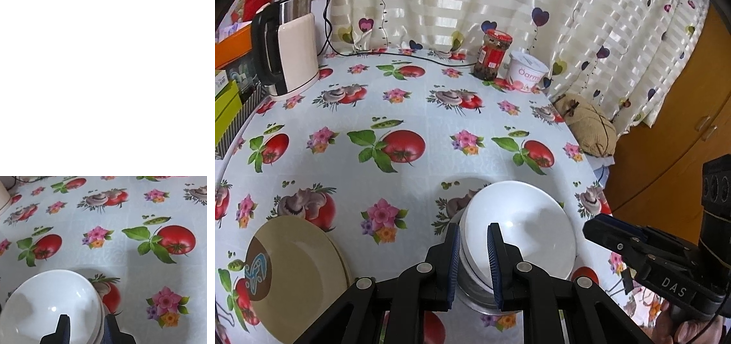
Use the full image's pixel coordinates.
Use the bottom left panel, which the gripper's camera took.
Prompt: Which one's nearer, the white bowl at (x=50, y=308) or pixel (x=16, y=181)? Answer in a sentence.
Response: Of the two, the white bowl at (x=50, y=308) and pixel (x=16, y=181), the one nearest the camera is the white bowl at (x=50, y=308).

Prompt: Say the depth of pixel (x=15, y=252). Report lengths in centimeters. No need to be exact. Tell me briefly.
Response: Looking through the camera, pixel (x=15, y=252) is about 37 centimeters away.

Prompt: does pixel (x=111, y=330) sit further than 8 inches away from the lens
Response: Nope.

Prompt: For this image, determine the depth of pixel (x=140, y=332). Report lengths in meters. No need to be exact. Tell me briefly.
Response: Along the camera's viewing axis, pixel (x=140, y=332) is 0.21 meters out.

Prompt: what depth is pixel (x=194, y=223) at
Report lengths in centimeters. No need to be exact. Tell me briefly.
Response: Pixel (x=194, y=223) lies at roughly 30 centimeters from the camera.

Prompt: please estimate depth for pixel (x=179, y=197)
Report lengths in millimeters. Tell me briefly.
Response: The range from the camera to pixel (x=179, y=197) is 351 millimeters.

